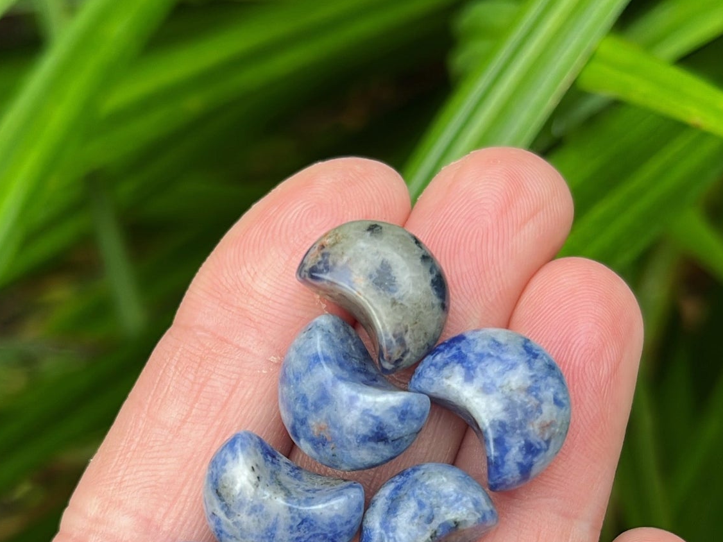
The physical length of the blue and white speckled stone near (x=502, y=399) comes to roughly 1.8 cm.
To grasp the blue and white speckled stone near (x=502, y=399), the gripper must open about 1.1 cm.
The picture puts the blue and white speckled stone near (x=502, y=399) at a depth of 15.1 cm.
